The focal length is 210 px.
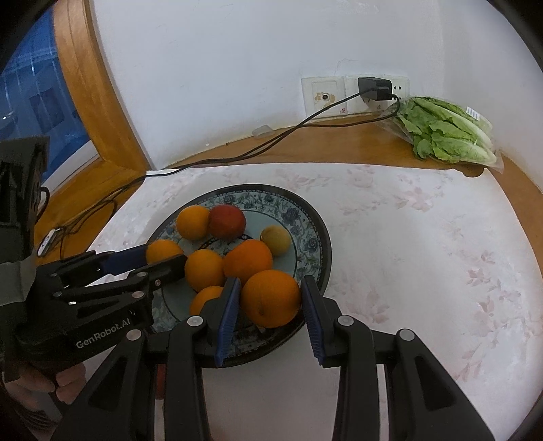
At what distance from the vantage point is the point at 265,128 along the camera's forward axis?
0.361 m

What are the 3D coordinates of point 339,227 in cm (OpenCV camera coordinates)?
(5.8, -0.1, 17.9)

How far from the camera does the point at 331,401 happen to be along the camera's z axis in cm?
9.0

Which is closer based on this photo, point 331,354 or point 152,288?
point 331,354

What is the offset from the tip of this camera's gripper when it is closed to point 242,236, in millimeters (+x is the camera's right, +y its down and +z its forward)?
(-28, -29, 57)

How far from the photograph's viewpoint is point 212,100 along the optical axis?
1.031ft

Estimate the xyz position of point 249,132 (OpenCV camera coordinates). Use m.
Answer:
(-0.046, -0.184, 0.371)

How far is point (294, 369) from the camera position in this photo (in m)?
0.109

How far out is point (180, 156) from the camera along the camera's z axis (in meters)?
0.373

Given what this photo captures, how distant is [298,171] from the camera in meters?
0.256

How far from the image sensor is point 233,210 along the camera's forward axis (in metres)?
0.175

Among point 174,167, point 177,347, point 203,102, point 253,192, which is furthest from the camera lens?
point 174,167

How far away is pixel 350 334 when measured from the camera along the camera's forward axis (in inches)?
2.72

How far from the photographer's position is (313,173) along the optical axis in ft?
0.805

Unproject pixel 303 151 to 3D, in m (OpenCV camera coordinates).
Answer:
(0.044, -0.112, 0.291)

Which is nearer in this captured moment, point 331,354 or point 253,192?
point 331,354

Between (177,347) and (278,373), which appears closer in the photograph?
(177,347)

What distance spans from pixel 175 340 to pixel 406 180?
0.836 feet

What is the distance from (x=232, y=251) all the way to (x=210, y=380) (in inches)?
3.67

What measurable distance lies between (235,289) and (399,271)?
12.0 cm

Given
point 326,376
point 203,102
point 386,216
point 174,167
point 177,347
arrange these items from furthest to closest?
point 174,167
point 203,102
point 386,216
point 326,376
point 177,347

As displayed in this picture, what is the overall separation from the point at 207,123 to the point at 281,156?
0.168 m

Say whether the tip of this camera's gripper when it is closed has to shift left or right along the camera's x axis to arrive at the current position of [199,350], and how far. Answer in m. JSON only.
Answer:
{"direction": "left", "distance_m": 0.029}

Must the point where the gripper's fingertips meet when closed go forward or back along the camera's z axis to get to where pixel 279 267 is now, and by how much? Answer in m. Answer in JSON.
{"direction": "forward", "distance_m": 0.029}

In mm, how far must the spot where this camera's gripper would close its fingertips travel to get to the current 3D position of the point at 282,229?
47

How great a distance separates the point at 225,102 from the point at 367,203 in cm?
29.9

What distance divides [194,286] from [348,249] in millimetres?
122
